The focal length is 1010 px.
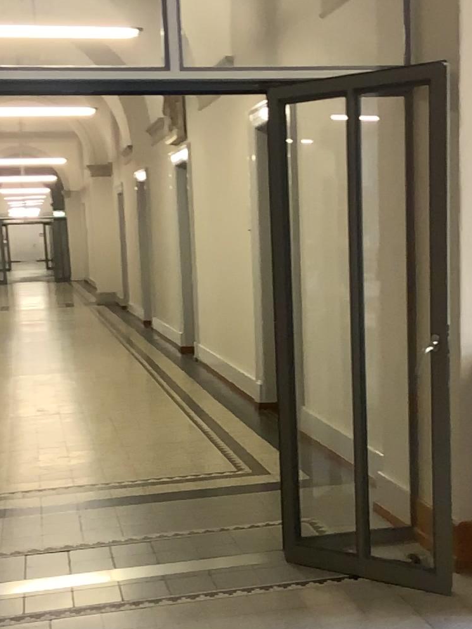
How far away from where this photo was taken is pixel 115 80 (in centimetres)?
426

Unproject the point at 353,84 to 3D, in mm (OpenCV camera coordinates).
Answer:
(478, -929, 4153)

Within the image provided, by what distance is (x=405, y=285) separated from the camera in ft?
15.4

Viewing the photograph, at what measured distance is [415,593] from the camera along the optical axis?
4.03 m

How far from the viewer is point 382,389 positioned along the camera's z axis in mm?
4962

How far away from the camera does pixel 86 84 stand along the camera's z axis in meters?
4.21

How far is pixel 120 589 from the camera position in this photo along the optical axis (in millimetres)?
4243

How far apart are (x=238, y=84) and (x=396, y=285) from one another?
1224mm

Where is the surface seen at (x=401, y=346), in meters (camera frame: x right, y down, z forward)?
(0.79, 0.15, 4.82)

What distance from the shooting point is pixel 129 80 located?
4.28m

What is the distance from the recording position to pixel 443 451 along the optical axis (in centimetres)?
434

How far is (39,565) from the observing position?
460 centimetres

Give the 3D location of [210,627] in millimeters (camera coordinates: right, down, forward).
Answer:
(-97, 1196, 3796)
